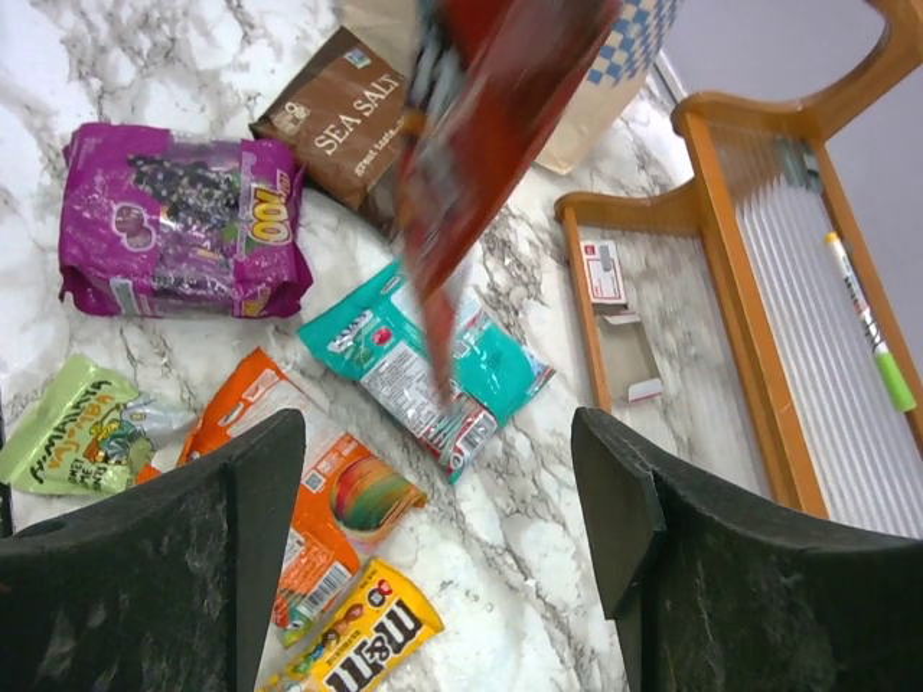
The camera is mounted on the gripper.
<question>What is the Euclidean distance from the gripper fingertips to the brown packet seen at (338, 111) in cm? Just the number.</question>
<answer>41.7</answer>
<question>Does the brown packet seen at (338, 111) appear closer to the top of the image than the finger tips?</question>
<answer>yes</answer>
